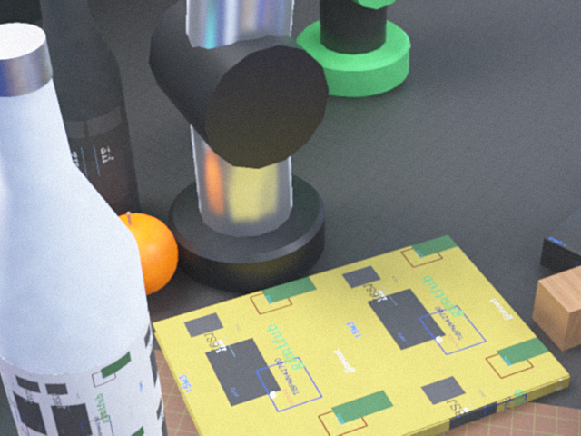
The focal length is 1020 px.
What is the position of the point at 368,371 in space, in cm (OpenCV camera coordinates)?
(5.0, 9.9, 65.5)

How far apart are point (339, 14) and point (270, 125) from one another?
0.936 ft

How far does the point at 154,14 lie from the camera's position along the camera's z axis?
108.8cm

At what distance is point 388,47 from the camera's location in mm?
943

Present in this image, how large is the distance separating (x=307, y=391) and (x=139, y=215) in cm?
18.1

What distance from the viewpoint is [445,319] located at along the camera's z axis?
2.266 ft

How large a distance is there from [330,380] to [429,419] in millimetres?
69

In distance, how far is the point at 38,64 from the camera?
404mm

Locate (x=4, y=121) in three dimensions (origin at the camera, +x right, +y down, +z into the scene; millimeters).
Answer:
(-115, -39, 413)

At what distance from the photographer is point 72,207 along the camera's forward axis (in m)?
0.442

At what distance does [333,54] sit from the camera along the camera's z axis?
0.935 m

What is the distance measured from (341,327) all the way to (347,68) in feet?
1.027

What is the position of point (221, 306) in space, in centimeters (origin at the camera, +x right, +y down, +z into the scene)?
(-4.8, 6.1, 70.8)

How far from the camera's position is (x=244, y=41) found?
2.084 ft

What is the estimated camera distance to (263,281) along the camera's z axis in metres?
0.725

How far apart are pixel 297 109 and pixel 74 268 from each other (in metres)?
0.258

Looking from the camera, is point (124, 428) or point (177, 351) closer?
point (124, 428)

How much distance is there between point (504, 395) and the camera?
63.5 cm

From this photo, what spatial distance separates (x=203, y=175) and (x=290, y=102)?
3.66 inches
